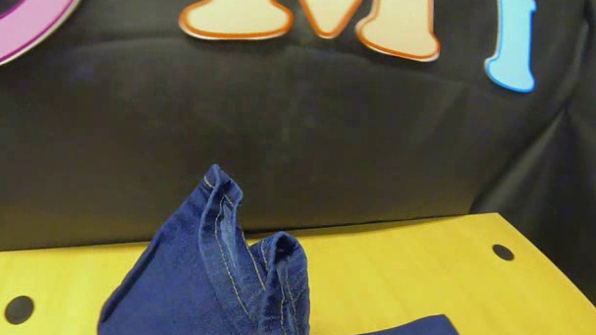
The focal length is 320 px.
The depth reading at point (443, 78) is 16.7 inches.
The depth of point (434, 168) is 20.3 inches.
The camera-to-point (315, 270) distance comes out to 16.4 inches.
